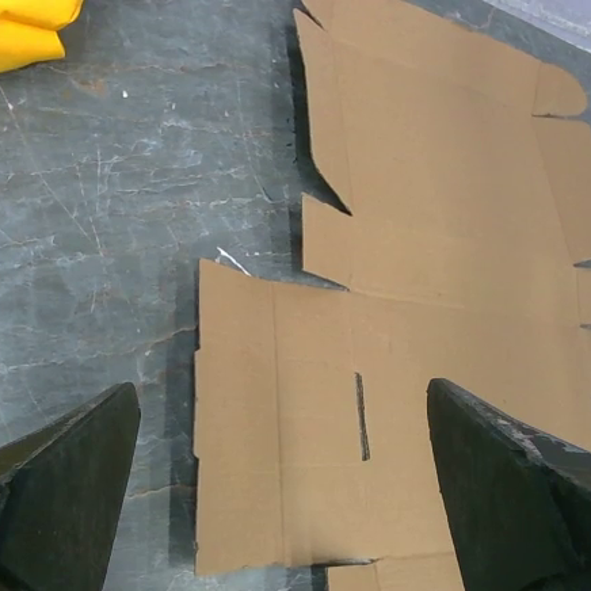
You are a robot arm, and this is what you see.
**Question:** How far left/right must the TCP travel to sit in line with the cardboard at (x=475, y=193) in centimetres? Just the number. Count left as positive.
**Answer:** -18

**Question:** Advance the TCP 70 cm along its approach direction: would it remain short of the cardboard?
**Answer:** No.

